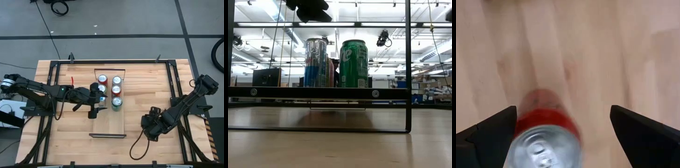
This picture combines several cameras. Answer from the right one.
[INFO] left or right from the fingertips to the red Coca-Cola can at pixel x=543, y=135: left
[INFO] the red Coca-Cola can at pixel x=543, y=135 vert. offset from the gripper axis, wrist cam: 0.7 in down
